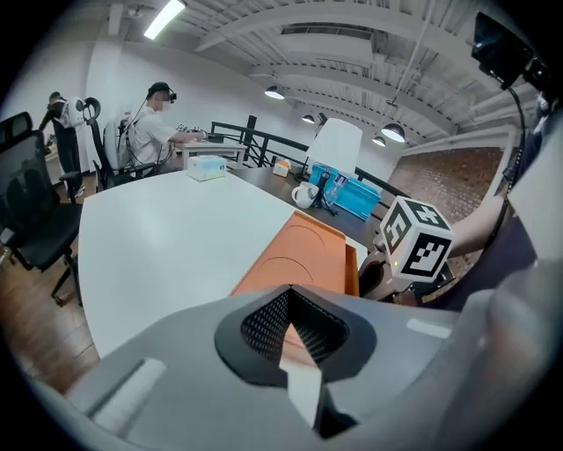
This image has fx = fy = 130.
larger camera distance point (230, 125) or the box @ (303, 255) - Point (230, 125).
point-to-point distance the box @ (303, 255)–point (318, 218) - 32 cm.
point (314, 264) compared to point (175, 217), nearer - Point (314, 264).
point (372, 131) vs point (318, 218) nearer - Point (318, 218).
point (400, 206) → point (314, 264) length - 16 cm.
point (400, 206) depth estimate - 13 cm.
